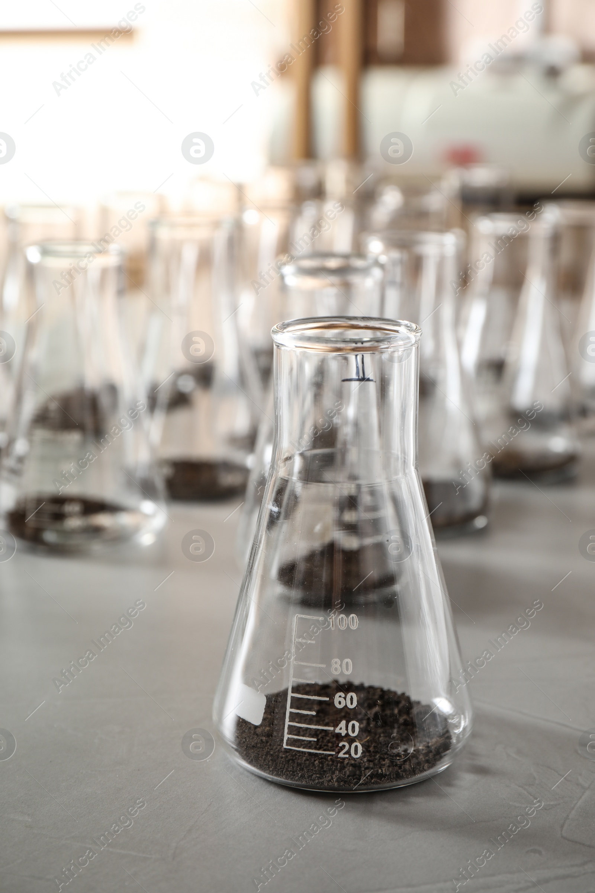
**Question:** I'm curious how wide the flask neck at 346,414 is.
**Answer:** about 0.036 m

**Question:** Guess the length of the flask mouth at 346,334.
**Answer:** about 0.038 m

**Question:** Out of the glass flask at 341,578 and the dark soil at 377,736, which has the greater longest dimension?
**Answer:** the glass flask

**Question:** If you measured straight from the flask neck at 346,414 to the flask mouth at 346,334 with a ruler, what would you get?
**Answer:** about 0.021 m

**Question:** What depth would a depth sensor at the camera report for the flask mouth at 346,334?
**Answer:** about 0.370 m

